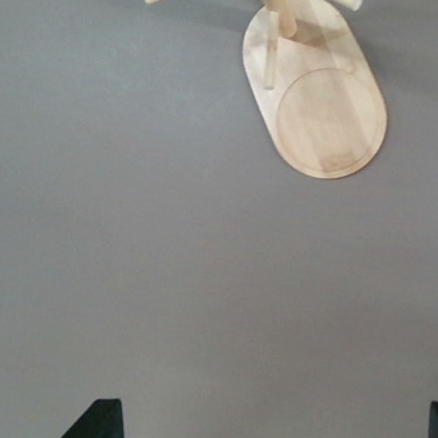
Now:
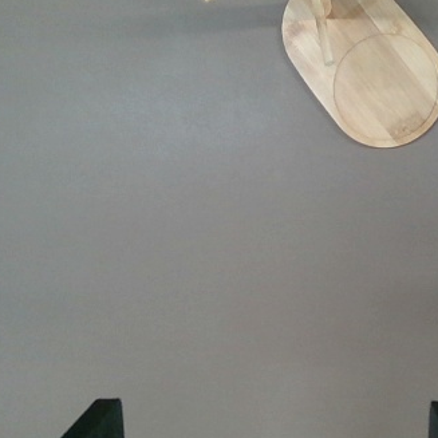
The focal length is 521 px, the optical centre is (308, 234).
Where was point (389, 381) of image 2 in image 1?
[261, 395]
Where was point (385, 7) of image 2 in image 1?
[346, 45]
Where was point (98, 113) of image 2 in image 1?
[44, 64]
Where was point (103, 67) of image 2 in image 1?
[61, 21]
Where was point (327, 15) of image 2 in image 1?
[289, 37]
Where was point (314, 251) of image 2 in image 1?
[221, 255]
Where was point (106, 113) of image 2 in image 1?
[52, 66]
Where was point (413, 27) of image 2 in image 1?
[367, 71]
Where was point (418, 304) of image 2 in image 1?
[307, 331]
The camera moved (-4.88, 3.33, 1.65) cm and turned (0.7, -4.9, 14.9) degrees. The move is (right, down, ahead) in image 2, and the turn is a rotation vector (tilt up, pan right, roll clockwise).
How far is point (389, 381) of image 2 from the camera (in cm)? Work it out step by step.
Match in image 1: (261, 395)
Lens distortion: small
Without the rotation = (261, 395) rotated by (-0.7, 4.9, -14.9) degrees = (349, 403)
Parallax in x = 349 - 389 = -40 px
Pixels from centre = 349 - 308 = 41 px
Depth = (focal length * move right - pixels from centre * move ahead) / parallax = (521 * (-4.88) - 41 * 1.65) / (-40) = (-2542.48 - 67.65) / (-40) = -2610.13 / (-40) = 65.3 cm
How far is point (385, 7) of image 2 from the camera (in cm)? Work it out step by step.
Match in image 1: (346, 45)
Lens distortion: small
Without the rotation = (346, 45) rotated by (-0.7, 4.9, -14.9) degrees = (341, 42)
Parallax in x = 341 - 385 = -44 px
Pixels from centre = 341 - 308 = 33 px
Depth = (focal length * move right - pixels from centre * move ahead) / parallax = (521 * (-4.88) - 33 * 1.65) / (-44) = (-2542.48 - 54.45) / (-44) = -2596.93 / (-44) = 59.0 cm
